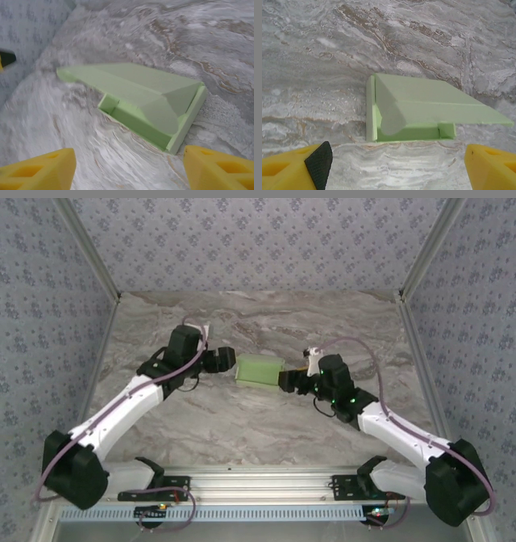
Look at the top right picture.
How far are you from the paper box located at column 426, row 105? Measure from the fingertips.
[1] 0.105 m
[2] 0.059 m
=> [1]
